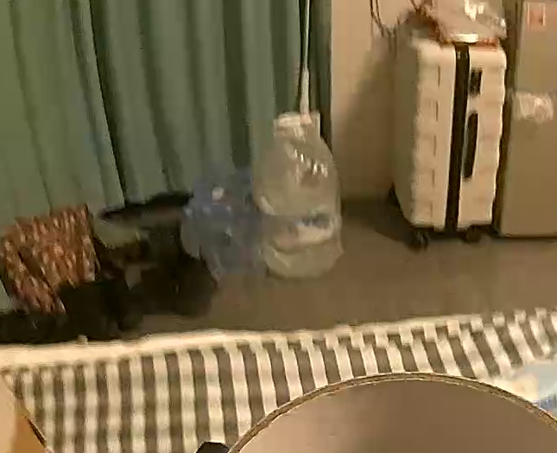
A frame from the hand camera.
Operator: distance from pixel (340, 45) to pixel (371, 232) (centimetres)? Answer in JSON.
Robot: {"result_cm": 64.2}
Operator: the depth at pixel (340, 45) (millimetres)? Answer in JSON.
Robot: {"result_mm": 1717}
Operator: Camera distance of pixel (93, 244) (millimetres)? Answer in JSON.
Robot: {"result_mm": 1583}
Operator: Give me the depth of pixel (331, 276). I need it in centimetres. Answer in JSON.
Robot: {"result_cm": 149.1}
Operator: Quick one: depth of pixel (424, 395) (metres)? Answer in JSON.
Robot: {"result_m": 0.108}
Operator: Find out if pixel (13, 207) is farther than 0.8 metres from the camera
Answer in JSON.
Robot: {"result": true}
